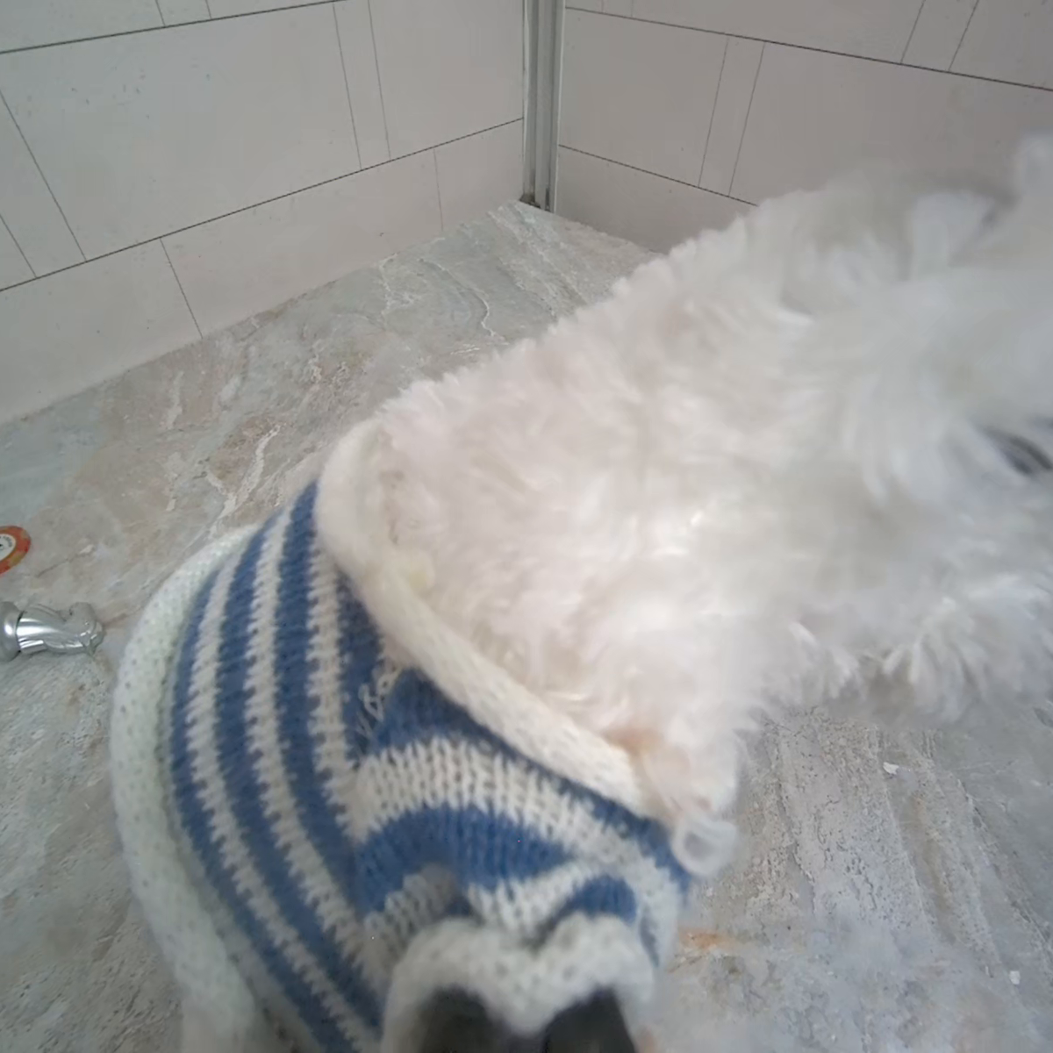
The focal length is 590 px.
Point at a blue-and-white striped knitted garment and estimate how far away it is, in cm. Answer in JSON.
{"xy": [404, 864], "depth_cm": 7.6}
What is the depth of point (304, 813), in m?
0.084
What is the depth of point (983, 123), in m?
0.474
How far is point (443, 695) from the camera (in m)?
0.076
